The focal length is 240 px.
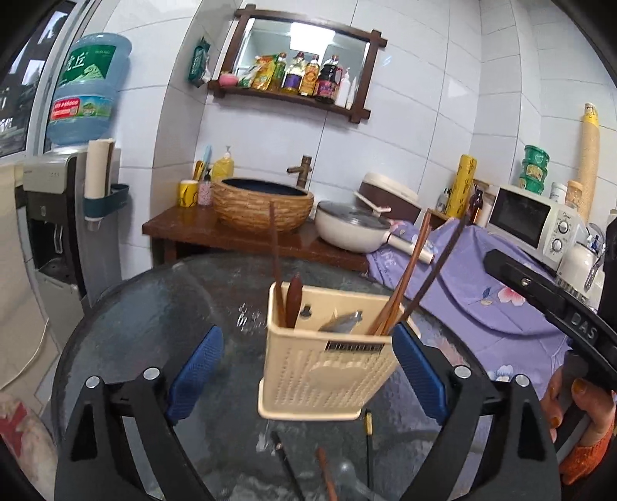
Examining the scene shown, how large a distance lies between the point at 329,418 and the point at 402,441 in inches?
4.32

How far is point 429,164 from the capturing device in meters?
1.119

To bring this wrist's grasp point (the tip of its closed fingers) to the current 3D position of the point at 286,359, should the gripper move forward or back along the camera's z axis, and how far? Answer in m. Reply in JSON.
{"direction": "forward", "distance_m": 0.059}

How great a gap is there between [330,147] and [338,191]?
22.5cm

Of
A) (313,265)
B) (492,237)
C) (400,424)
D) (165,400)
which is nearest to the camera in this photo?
(165,400)

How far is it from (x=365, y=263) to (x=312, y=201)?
0.976 ft

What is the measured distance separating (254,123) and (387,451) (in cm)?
121.2

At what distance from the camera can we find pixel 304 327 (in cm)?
25.6

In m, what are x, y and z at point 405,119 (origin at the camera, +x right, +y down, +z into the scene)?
(0.510, -0.733, 1.005)

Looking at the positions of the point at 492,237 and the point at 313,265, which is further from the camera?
the point at 492,237

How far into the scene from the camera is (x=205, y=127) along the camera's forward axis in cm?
93.8

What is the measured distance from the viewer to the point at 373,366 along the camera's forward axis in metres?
0.206

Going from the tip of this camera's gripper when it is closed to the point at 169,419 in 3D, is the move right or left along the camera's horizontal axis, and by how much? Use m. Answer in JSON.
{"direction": "left", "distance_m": 0.045}

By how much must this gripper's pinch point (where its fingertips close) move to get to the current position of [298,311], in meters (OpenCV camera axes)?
(-0.009, 0.017, 0.102)

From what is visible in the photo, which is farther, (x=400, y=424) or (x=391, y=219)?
(x=391, y=219)

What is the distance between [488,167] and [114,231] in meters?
1.790

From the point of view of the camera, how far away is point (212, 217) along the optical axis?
85.0 cm

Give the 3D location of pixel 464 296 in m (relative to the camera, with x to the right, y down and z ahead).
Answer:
(0.548, 0.132, 0.693)

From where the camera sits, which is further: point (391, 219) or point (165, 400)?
point (391, 219)

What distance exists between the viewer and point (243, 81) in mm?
792

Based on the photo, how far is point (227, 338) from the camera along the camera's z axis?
34.8cm

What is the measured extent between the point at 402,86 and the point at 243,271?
3.917 ft

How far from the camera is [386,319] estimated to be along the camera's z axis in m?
0.245

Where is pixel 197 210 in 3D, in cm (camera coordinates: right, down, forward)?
(-45.3, -19.8, 88.4)

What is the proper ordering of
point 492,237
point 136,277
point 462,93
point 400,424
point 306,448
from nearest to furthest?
point 306,448
point 400,424
point 136,277
point 492,237
point 462,93

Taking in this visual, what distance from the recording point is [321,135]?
1022 mm

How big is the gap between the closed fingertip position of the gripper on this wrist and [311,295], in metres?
0.113
